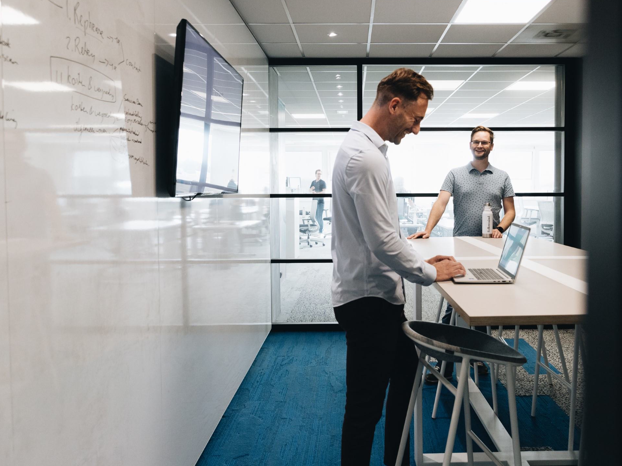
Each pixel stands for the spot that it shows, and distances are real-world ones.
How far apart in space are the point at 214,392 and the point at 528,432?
1.74m

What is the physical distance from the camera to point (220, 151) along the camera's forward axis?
2.50 metres

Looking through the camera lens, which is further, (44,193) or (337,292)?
(337,292)

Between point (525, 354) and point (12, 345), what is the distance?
11.7 ft

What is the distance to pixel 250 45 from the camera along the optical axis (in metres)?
3.71

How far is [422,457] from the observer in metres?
2.27

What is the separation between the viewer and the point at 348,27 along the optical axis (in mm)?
3593

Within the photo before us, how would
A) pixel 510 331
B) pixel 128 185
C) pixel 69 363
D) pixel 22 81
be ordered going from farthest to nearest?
1. pixel 510 331
2. pixel 128 185
3. pixel 69 363
4. pixel 22 81

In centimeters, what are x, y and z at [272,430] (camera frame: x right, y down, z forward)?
(-21, 111, 270)

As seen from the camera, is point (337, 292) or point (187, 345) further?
point (187, 345)

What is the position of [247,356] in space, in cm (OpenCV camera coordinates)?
(-45, 90, 349)

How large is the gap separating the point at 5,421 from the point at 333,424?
196 cm

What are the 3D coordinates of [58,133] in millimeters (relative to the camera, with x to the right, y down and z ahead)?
(-652, -259, 1256)

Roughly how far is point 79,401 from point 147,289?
539 mm

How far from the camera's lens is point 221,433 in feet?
8.82

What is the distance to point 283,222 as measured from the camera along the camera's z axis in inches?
181

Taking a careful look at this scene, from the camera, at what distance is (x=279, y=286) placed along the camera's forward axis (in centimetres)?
460

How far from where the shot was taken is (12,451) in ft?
3.59

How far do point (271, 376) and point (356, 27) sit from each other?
8.89 feet

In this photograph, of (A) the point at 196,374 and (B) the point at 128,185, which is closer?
(B) the point at 128,185

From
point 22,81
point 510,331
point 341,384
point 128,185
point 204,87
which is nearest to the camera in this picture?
point 22,81

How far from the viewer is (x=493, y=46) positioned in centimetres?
398

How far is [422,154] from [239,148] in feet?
7.23
